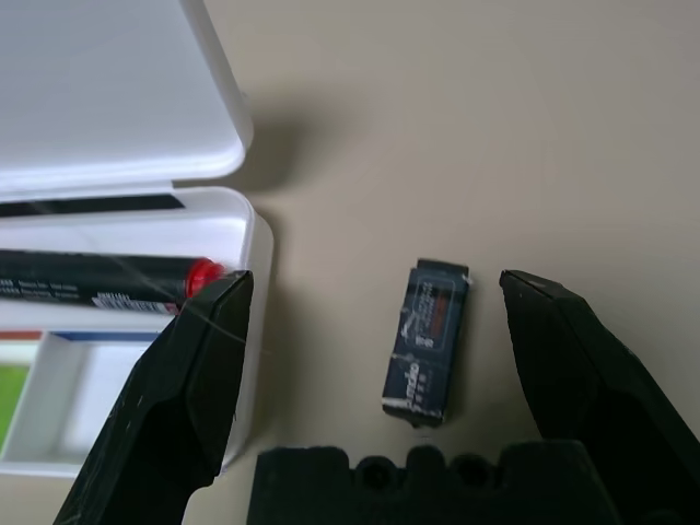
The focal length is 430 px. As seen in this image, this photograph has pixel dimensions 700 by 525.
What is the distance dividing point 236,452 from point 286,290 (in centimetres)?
4.8

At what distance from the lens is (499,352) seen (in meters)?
0.118

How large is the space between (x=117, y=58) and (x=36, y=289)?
7.5 centimetres

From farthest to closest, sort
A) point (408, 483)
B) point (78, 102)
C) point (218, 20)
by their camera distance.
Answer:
point (218, 20)
point (78, 102)
point (408, 483)

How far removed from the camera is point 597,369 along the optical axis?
7.7 cm

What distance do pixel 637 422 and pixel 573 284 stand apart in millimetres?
56

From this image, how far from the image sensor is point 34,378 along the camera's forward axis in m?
0.123

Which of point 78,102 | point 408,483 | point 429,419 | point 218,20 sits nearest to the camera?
point 408,483

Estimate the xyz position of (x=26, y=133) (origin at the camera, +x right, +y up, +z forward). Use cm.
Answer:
(-10.1, 4.1, 13.7)

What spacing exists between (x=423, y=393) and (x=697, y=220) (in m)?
0.095

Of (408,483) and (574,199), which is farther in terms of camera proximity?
(574,199)

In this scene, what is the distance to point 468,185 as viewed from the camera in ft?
0.461

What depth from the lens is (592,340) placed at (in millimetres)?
84

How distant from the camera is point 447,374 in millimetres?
106

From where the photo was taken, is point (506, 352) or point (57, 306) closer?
point (506, 352)

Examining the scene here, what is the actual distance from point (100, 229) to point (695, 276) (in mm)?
186

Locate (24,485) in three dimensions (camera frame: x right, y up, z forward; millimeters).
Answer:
(-91, -64, 123)

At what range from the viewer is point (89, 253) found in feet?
0.485

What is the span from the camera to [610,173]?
0.134 meters

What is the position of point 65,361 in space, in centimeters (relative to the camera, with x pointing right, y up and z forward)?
(-8.4, -3.0, 13.0)

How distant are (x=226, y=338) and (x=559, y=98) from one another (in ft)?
0.447

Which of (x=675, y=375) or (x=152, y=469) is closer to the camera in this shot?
(x=152, y=469)

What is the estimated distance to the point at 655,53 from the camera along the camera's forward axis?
0.495 feet
